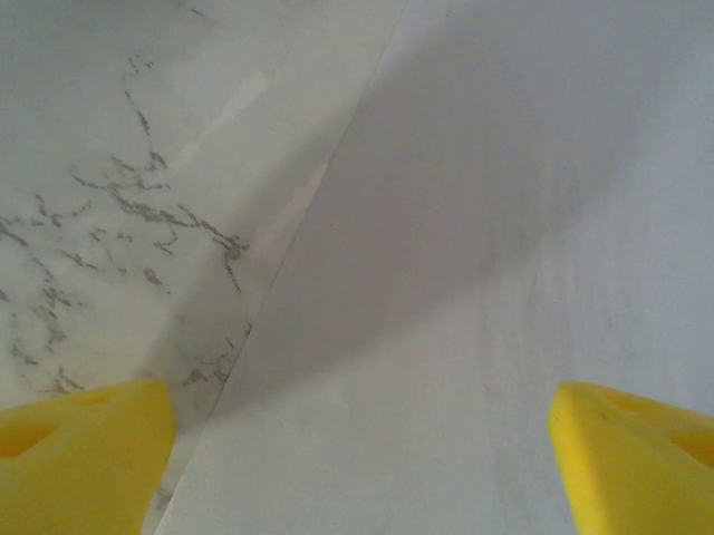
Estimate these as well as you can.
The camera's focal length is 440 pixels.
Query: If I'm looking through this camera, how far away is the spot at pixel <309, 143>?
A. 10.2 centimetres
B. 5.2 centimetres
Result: A. 10.2 centimetres
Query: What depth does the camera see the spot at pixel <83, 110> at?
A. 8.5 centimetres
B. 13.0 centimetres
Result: A. 8.5 centimetres
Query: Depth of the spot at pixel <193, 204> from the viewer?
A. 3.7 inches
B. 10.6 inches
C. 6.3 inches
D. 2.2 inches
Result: A. 3.7 inches
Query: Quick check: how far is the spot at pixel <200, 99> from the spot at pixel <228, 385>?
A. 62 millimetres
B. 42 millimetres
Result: A. 62 millimetres
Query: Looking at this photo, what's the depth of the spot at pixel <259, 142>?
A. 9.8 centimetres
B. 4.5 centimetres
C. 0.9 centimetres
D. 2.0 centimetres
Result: A. 9.8 centimetres
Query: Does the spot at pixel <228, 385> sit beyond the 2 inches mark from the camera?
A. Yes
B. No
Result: A. Yes
